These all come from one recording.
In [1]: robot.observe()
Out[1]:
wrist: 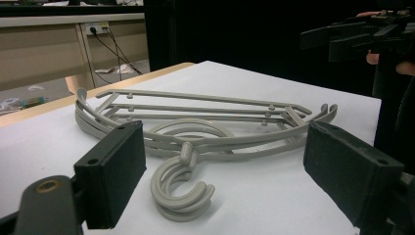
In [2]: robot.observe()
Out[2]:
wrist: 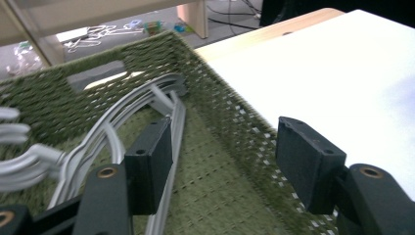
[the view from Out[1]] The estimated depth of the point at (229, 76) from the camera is five hundred ninety-six millimetres.
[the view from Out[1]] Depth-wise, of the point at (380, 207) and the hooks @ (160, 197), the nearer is the point at (380, 207).
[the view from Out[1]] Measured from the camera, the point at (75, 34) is one thousand three hundred sixty-five millimetres away.
